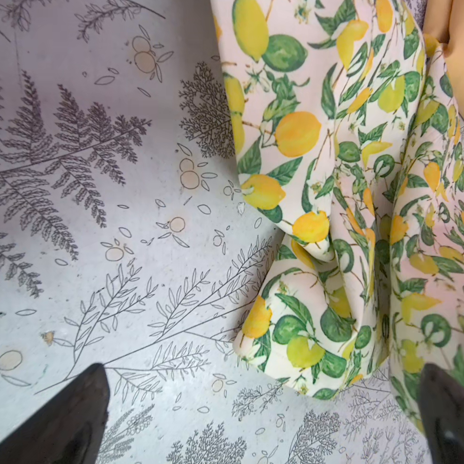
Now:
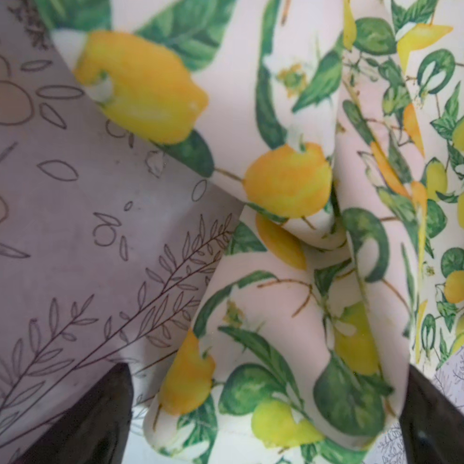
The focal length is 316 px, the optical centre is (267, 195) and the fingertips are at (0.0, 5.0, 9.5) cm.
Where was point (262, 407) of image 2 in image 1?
[292, 341]
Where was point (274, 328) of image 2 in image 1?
[302, 293]
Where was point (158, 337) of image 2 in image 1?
[233, 297]
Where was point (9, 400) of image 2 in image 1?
[172, 315]
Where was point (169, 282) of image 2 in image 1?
[241, 268]
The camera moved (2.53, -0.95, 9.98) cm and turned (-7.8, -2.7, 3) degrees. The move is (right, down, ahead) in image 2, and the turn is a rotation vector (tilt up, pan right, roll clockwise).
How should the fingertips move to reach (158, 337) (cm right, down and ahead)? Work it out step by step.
In image 1: (233, 297)
Lens distortion: small
With the camera's turn undone = (233, 297) rotated by (7.8, 2.7, -3) degrees = (253, 252)
Parallax in x = 253 − 158 = 95 px
Pixels from centre = 253 − 267 = -14 px
Depth = (focal length × move right − pixels from centre × move ahead) / parallax = (316 × 2.53 − (-14) × 9.98) / 95 = (799.48 − (-139.72)) / 95 = 939.2 / 95 = 9.9 cm
Right of the camera ≈ -3.4 cm
Down from the camera ≈ 4.2 cm
Offset = (right, down, depth) − fingertips = (-3.4, 4.2, 9.9) − (0.0, 5.0, 9.5) = (-3.4, -0.8, 0.4) cm
Between the fingers? maybe
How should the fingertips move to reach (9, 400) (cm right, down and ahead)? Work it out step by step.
In image 1: (172, 315)
Lens distortion: small
With the camera's turn undone = (172, 315) rotated by (7.8, 2.7, -3) degrees = (197, 271)
Parallax in x = 197 − 9 = 188 px
Pixels from centre = 197 − 267 = -70 px
Depth = (focal length × move right − pixels from centre × move ahead) / parallax = (316 × 2.53 − (-70) × 9.98) / 188 = (799.48 − (-698.6)) / 188 = 1498.08 / 188 = 8.0 cm
Right of the camera ≈ -6.5 cm
Down from the camera ≈ 4.9 cm
Offset = (right, down, depth) − fingertips = (-6.5, 4.9, 8.0) − (0.0, 5.0, 9.5) = (-6.5, -0.1, -1.5) cm
Between the fingers? no
